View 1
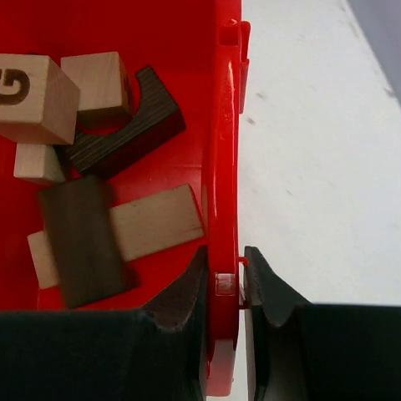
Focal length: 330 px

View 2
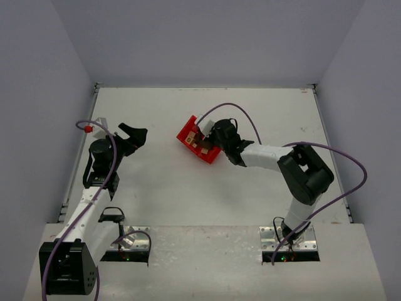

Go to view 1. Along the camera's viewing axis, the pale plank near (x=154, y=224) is twenty centimetres out.
